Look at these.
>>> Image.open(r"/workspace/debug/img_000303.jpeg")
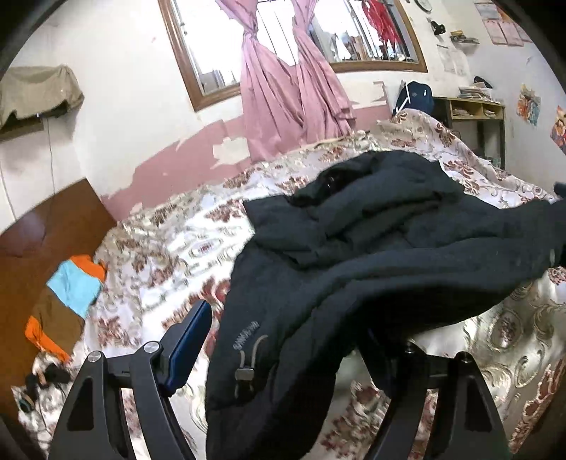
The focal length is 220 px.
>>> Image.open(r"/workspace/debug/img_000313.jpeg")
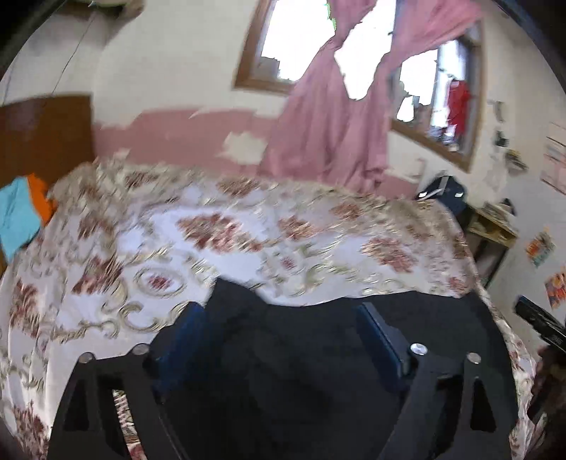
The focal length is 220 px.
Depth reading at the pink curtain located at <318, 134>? Maybe 99.3 cm.
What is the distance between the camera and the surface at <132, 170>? The surface at <132, 170> sits about 80.1 cm away.
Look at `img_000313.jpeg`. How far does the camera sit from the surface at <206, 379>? Close to 11.6 cm.
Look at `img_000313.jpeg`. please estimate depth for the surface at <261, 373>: Around 13.0 cm.
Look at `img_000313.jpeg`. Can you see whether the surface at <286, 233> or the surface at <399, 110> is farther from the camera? My answer is the surface at <399, 110>.
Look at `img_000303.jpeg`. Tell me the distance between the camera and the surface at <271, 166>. It's about 97.1 cm away.
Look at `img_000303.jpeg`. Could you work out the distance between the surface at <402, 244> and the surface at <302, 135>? That's roughly 110.5 cm.
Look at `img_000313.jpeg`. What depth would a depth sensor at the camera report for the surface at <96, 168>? The depth is 77.0 cm.
